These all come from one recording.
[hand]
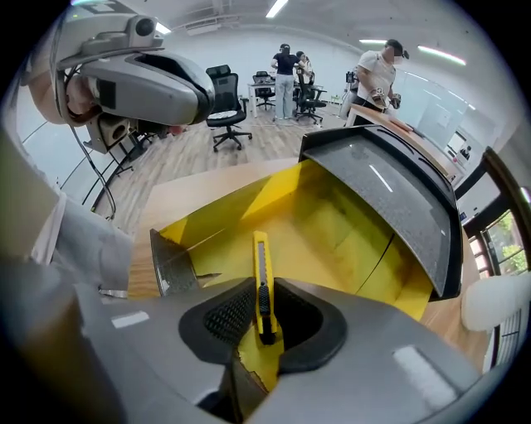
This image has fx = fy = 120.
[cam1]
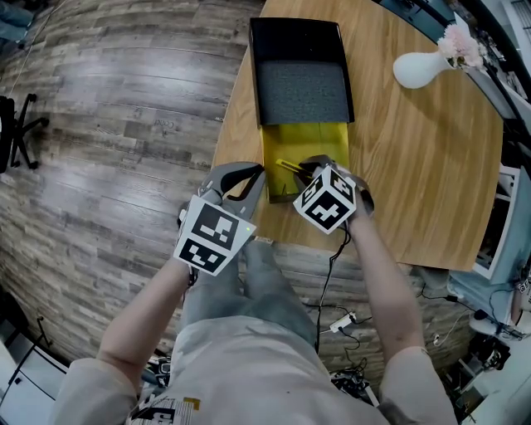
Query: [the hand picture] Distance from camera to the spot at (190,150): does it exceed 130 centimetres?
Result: yes
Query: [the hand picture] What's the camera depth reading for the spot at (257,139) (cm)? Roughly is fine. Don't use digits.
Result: one hundred eighty-six centimetres
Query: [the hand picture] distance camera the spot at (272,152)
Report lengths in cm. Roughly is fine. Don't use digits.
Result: one hundred sixty-three centimetres
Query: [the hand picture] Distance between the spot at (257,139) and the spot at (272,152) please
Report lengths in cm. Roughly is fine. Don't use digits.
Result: forty-nine centimetres
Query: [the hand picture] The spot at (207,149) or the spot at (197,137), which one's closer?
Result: the spot at (207,149)
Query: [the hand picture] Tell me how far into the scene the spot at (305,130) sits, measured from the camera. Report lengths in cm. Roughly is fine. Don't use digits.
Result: two hundred ten centimetres
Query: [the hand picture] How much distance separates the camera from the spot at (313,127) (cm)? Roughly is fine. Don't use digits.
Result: two hundred nineteen centimetres
